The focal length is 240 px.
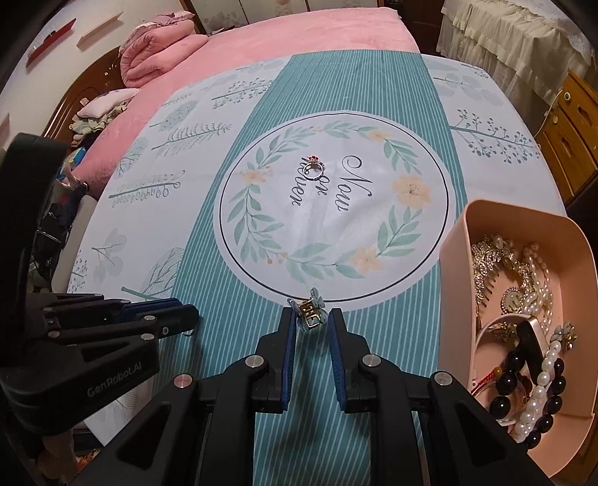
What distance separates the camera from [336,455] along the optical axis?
102 millimetres

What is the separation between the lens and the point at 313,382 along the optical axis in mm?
128

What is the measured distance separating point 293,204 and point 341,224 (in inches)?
1.67

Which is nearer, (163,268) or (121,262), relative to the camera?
(163,268)

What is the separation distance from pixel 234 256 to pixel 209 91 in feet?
1.181

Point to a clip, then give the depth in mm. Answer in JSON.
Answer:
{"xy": [309, 309], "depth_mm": 128}

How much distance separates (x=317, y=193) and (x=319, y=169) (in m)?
0.026

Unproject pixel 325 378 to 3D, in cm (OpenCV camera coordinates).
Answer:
(1.5, 8.3, 12.7)

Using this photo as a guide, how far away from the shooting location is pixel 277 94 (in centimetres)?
27.5

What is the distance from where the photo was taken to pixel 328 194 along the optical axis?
0.598 ft

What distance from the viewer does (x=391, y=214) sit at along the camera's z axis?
0.534 ft

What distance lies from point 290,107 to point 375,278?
0.727ft

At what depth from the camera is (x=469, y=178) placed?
0.159 meters

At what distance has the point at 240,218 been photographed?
0.193m

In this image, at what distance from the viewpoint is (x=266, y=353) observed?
0.279 feet

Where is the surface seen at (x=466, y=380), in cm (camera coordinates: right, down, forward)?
(7.4, 6.0, 7.1)

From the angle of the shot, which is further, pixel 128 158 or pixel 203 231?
pixel 128 158
